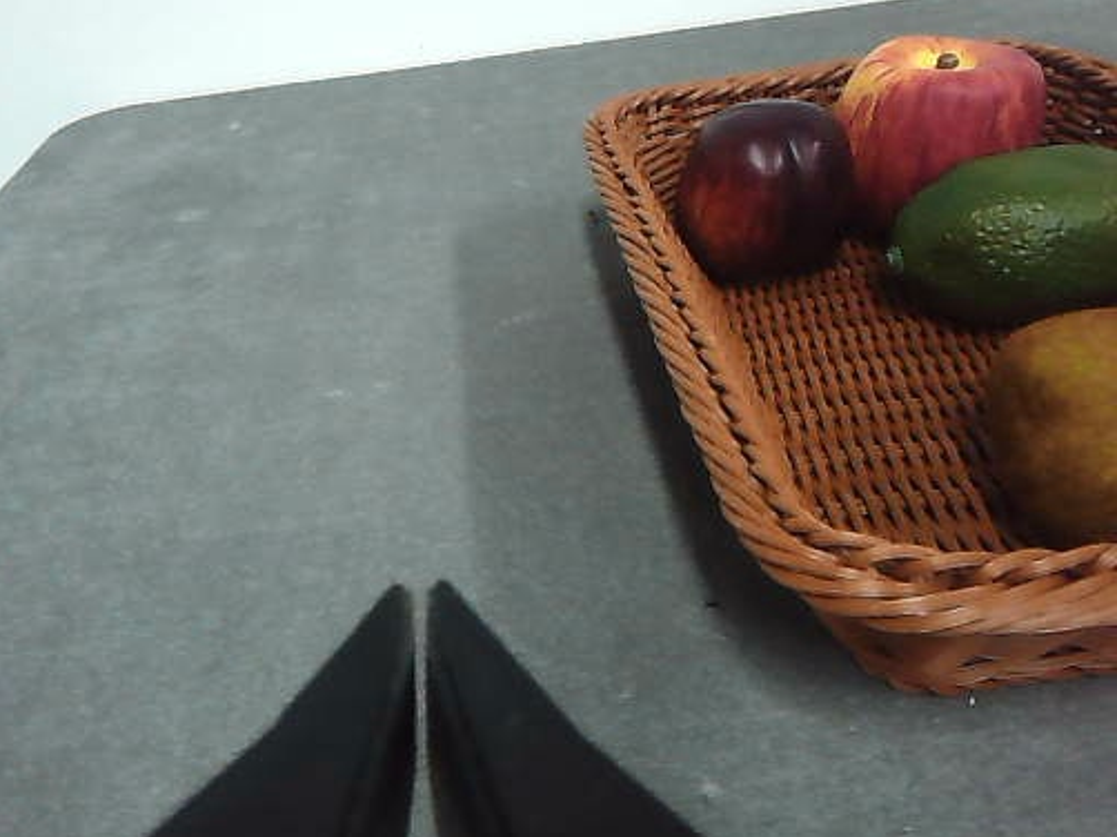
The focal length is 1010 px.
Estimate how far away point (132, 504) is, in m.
0.336
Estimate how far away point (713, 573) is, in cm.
27.5
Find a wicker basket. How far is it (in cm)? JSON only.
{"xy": [828, 397], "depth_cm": 31.6}
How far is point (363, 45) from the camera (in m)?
0.702
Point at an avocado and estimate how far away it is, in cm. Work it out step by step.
Position in the image: (1006, 241)
Edges: (1001, 154), (1001, 323)
Apparent span = 323 − 154 = 169 px
Real span ≈ 5.4 cm
Distance = focal length × real span / apparent span = 1010 × 5.4 / 169 = 32.3 cm
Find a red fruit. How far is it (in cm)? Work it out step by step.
Position in the image: (764, 190)
Edges: (764, 101), (764, 274)
Apparent span = 274 − 101 = 173 px
Real span ≈ 6.2 cm
Distance = focal length × real span / apparent span = 1010 × 6.2 / 173 = 36.2 cm
